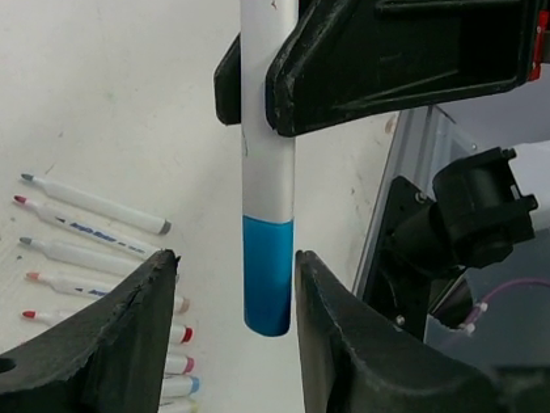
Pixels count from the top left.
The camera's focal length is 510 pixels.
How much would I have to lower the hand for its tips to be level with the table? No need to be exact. approx. 23 centimeters
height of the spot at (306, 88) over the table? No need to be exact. approx. 28 centimeters
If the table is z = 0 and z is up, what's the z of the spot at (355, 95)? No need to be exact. approx. 28 centimeters
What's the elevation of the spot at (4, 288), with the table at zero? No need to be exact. approx. 0 centimeters
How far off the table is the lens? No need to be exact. approx. 34 centimeters
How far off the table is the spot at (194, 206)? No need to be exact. approx. 0 centimeters
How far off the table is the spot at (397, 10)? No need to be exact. approx. 30 centimeters
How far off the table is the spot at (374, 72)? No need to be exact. approx. 29 centimeters
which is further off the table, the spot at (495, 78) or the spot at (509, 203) the spot at (495, 78)
